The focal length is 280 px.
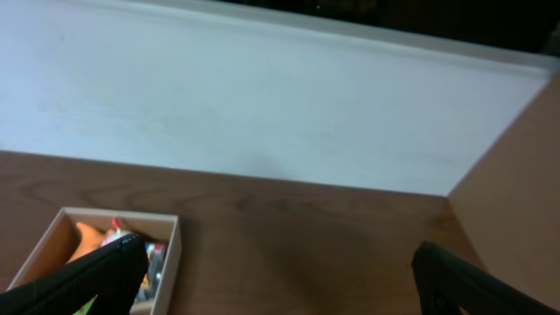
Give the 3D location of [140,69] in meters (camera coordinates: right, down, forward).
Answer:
(-0.254, -0.161, 0.523)

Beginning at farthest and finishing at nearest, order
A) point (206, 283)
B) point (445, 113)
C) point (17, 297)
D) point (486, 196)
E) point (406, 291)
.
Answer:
1. point (486, 196)
2. point (445, 113)
3. point (406, 291)
4. point (206, 283)
5. point (17, 297)

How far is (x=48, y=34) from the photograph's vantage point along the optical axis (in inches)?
18.88

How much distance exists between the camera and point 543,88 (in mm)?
556

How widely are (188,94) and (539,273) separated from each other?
0.740m

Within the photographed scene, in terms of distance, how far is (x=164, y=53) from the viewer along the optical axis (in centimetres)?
50.3

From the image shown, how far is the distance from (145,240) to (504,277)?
721 mm

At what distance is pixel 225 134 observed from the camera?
62.6 centimetres

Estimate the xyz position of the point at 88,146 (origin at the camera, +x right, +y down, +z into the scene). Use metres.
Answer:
(-0.431, -0.022, 0.644)

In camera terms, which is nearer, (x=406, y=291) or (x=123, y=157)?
(x=406, y=291)

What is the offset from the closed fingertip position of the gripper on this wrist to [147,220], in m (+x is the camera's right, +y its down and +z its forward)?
(-0.224, 0.076, 0.392)

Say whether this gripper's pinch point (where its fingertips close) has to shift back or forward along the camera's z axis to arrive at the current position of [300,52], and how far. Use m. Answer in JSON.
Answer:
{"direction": "forward", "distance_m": 0.412}

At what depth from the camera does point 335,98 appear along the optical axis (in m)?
0.568

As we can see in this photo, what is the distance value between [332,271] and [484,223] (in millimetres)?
383

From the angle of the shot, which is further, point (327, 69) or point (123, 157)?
point (123, 157)

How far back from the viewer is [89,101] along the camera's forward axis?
566 millimetres

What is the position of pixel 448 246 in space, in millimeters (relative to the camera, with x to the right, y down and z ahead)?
(395, 208, 650)

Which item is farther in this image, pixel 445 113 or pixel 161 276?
pixel 445 113

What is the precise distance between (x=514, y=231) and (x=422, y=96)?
0.334 m

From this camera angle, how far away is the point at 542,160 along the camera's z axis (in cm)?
54.0

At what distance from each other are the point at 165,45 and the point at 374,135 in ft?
1.500

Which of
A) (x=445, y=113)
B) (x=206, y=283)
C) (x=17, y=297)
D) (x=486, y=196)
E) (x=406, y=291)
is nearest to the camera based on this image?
(x=17, y=297)

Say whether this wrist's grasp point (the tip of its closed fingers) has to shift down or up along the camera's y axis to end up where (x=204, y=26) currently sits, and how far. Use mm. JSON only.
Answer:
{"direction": "up", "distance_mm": 252}

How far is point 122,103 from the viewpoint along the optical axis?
0.570 m

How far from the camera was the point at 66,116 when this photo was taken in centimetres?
59.0

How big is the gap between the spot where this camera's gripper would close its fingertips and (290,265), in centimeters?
49.7

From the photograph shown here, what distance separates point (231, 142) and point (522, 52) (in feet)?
2.067
